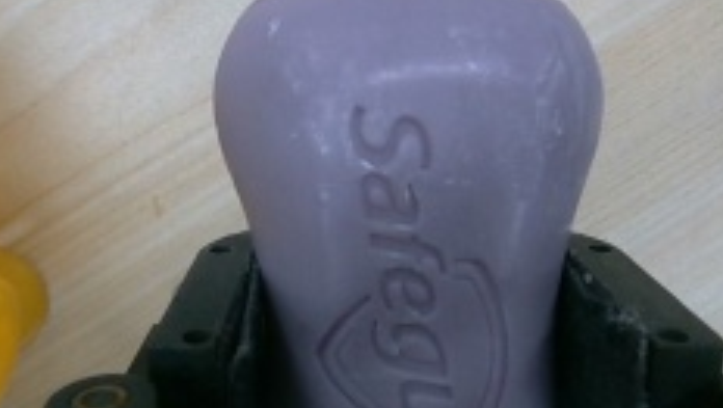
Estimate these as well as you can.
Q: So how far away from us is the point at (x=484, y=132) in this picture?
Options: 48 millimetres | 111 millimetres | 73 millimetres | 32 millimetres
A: 73 millimetres
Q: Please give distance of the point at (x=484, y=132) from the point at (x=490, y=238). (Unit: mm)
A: 12 millimetres
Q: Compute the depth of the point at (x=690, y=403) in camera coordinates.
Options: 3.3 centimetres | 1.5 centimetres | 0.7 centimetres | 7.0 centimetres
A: 7.0 centimetres
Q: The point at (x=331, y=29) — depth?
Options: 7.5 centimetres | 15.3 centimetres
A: 7.5 centimetres
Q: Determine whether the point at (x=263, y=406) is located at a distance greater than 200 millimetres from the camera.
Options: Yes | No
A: No
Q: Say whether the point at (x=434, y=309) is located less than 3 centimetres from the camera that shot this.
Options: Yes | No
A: No
